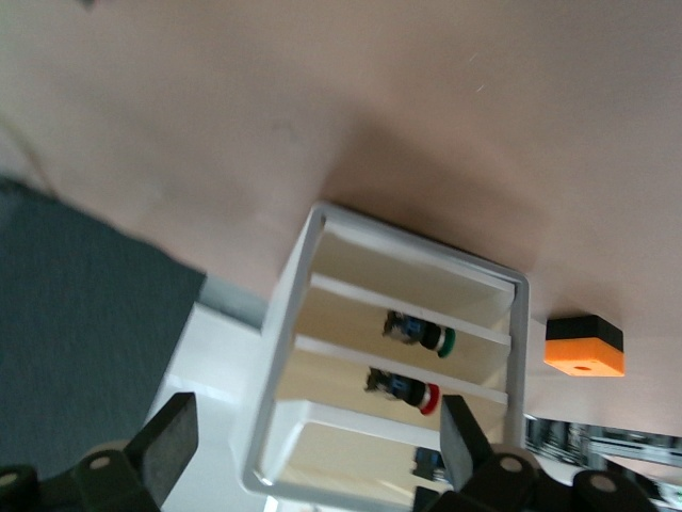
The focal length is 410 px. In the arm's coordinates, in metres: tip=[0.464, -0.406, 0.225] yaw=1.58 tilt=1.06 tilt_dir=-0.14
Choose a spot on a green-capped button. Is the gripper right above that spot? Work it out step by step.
Green-capped button: at (421, 333)
Spot straight below the gripper: (416, 36)
Gap right in the image ≈ 0.063 m
Gap up in the image ≈ -0.281 m
Image right, in the arm's axes = (cos(yaw), sin(yaw)) = (cos(1.58), sin(1.58)) = (-0.009, 1.000)
Image up, in the arm's axes = (-sin(yaw), cos(yaw)) = (-1.000, -0.009)
Move = gap right * image right + gap up * image up = 0.063 * (-0.009, 1.000) + (-0.281) * (-1.000, -0.009) = (0.280, 0.066) m
Goal = tip + move = (0.464, -0.406) + (0.280, 0.066) = (0.744, -0.340) m
Distance to move = sqrt(0.280^2 + 0.066^2) = 0.288 m
Lined up (within 0.02 m)? 0.288 >= 0.02, so no
